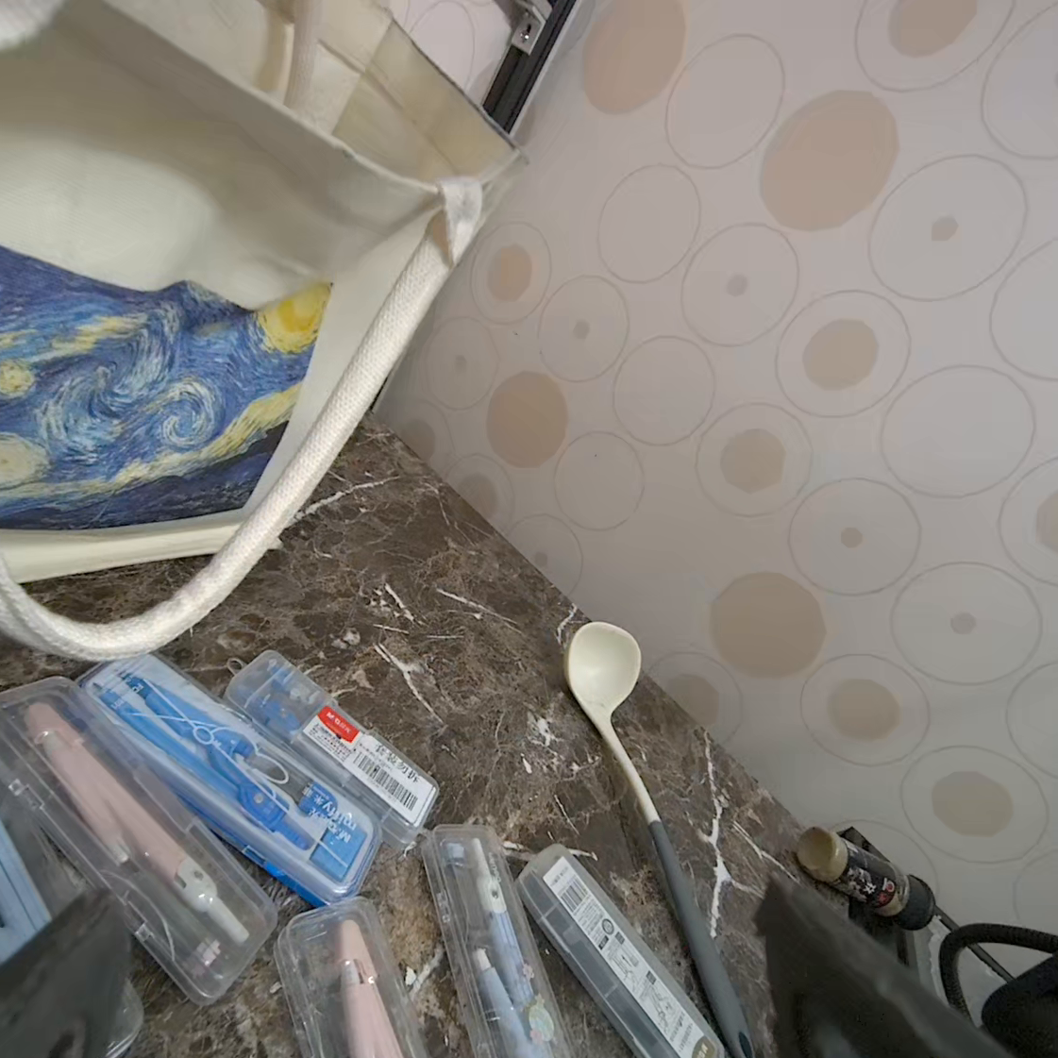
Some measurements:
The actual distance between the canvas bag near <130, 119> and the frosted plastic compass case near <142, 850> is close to 23.5 centimetres.
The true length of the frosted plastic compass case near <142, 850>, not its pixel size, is 13.9 centimetres.
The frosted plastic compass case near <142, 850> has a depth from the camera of 24.7 centimetres.
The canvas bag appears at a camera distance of 17.9 centimetres.
